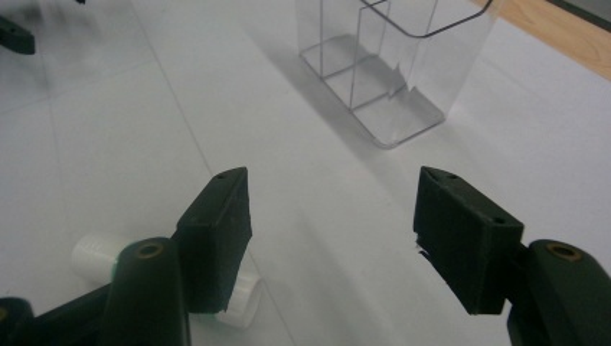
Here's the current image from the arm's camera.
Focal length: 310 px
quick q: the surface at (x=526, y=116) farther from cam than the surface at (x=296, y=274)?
yep
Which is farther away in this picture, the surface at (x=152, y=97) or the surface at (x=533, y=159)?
Between the surface at (x=152, y=97) and the surface at (x=533, y=159), the object deeper in the scene is the surface at (x=152, y=97).
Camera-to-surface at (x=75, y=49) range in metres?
The distance between the lens and the surface at (x=75, y=49) is 0.292 m.
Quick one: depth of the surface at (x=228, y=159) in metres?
The camera sees the surface at (x=228, y=159) at a depth of 0.216 m.
